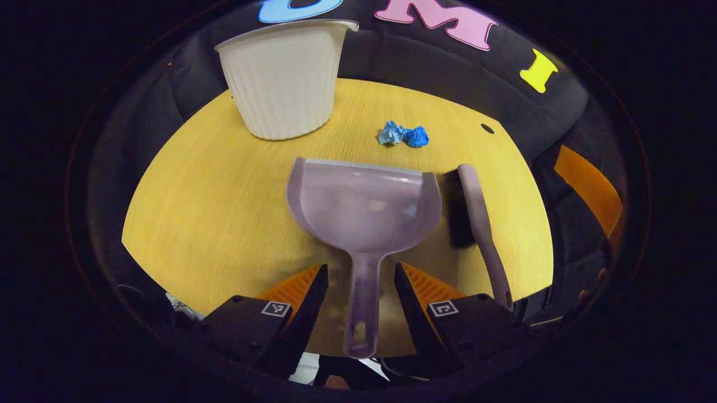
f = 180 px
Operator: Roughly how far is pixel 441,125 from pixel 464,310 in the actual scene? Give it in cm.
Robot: About 44.7 cm.
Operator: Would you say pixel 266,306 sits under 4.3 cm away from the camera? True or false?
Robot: false
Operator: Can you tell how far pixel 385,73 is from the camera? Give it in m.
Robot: The depth is 0.395 m.
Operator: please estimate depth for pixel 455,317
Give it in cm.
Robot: Estimated at 6.2 cm.
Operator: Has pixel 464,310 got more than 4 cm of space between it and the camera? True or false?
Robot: true
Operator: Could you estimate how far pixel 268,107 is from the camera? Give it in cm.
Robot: I'd estimate 20.7 cm.
